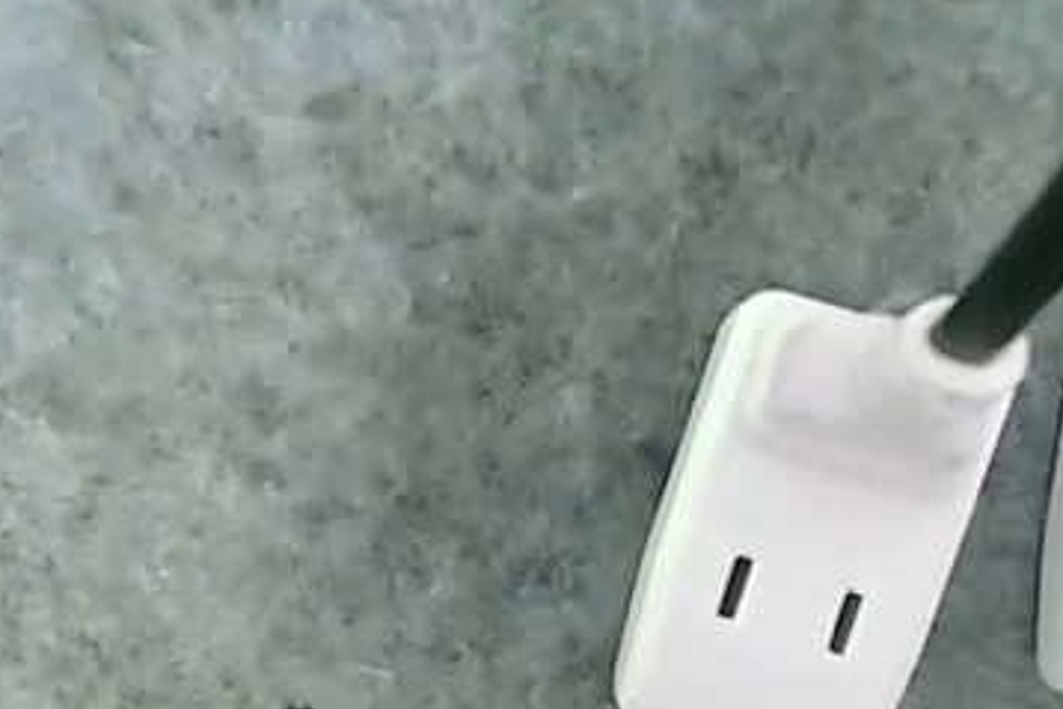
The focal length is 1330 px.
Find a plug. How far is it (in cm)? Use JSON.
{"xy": [856, 381], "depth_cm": 12.3}
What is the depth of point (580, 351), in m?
0.160
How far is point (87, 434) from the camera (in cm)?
16.2
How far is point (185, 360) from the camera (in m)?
0.161
